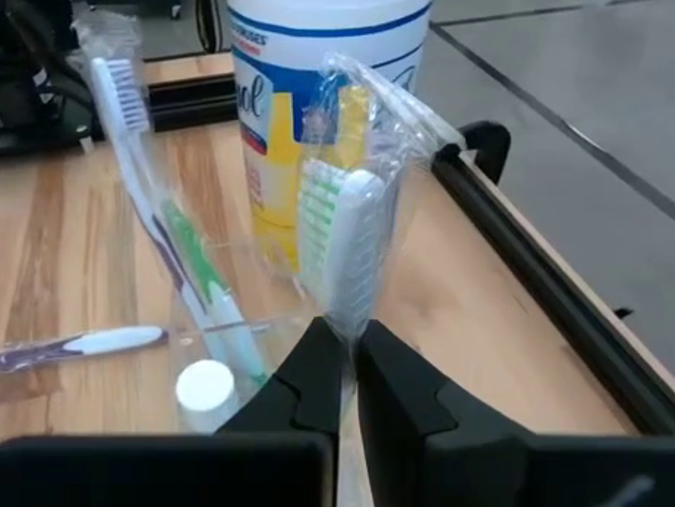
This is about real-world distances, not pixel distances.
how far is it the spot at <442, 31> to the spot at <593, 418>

123.0 inches.

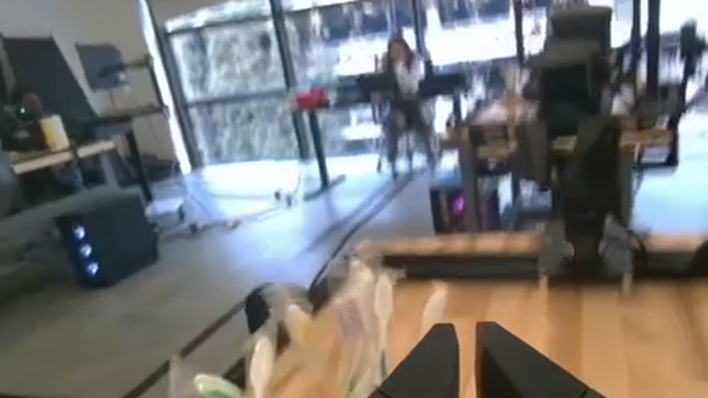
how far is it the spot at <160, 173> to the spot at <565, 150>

197.6 inches.

